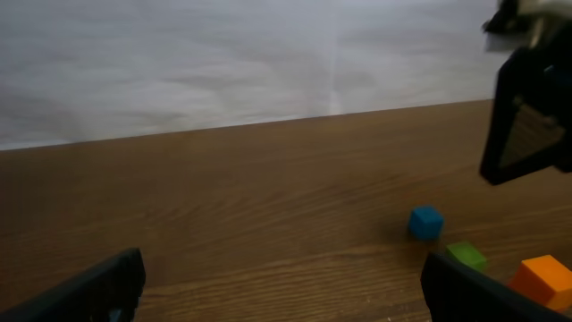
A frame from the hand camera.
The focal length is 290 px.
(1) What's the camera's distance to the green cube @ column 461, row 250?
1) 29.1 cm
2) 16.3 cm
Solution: 1
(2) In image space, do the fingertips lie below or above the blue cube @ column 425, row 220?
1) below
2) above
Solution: 1
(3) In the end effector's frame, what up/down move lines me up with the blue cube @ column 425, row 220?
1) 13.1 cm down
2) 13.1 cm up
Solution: 1
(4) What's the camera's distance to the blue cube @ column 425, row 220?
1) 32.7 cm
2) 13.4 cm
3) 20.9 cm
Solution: 1
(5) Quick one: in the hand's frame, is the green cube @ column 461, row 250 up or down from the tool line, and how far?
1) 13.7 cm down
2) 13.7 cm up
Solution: 1
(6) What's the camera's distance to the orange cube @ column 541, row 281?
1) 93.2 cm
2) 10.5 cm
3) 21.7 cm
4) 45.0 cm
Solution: 3
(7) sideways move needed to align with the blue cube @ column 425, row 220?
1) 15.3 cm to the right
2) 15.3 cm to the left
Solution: 1
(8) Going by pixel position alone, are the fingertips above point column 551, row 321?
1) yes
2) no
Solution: 1
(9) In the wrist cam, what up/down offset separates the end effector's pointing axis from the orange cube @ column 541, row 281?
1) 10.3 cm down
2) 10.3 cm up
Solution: 1
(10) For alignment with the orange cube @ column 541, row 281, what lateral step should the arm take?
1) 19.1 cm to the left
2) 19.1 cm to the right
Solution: 2
